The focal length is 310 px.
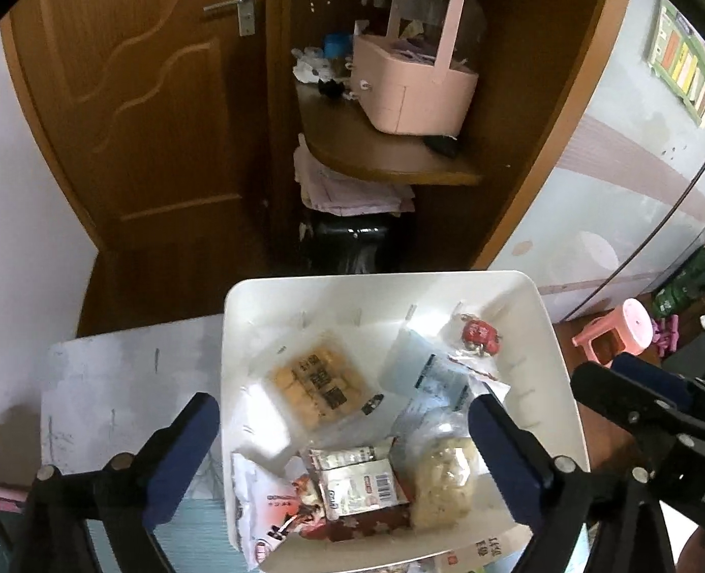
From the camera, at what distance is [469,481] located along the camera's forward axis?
217mm

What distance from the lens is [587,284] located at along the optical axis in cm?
88.1

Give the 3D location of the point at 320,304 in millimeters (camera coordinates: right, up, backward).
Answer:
(-31, -17, -298)

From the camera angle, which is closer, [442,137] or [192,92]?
[442,137]

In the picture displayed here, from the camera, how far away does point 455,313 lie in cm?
35.3

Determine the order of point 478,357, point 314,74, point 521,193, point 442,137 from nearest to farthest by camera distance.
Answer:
point 478,357 → point 521,193 → point 442,137 → point 314,74

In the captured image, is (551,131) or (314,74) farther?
(314,74)

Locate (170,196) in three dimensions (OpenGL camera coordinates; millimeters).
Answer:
(-672, 349, -991)

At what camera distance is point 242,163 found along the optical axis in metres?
0.98

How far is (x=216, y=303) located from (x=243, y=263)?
199mm

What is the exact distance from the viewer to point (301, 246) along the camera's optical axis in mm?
1032

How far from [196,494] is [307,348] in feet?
0.61

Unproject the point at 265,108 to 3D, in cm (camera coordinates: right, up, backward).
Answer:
(-26.1, 55.4, -82.8)

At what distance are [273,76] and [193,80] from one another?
236mm

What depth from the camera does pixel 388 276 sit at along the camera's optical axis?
280 millimetres

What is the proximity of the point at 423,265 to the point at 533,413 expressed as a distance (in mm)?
542

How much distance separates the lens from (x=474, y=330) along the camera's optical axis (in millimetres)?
316

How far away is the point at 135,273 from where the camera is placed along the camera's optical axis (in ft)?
3.55

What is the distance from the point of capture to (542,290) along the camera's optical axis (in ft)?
2.69

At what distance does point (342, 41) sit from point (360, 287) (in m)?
0.72

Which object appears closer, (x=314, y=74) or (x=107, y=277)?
(x=314, y=74)

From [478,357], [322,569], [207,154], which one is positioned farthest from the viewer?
[207,154]

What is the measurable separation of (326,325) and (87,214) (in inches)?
47.71
